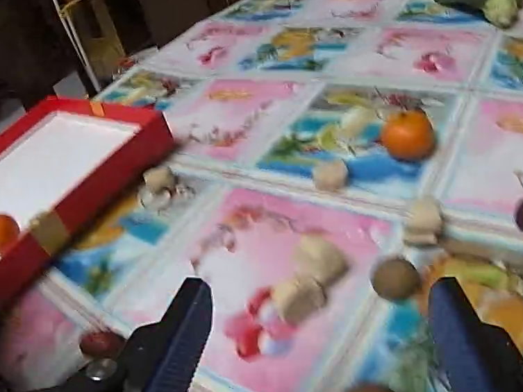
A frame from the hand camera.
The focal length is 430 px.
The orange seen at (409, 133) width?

3.7 cm

